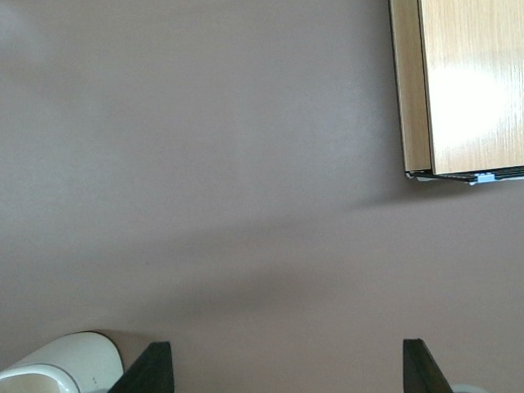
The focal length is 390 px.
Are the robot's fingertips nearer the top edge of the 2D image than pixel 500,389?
Yes

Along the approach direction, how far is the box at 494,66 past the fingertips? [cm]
30.8 cm

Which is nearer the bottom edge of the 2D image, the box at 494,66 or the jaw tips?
The jaw tips

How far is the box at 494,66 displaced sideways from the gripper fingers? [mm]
Right by 209 mm

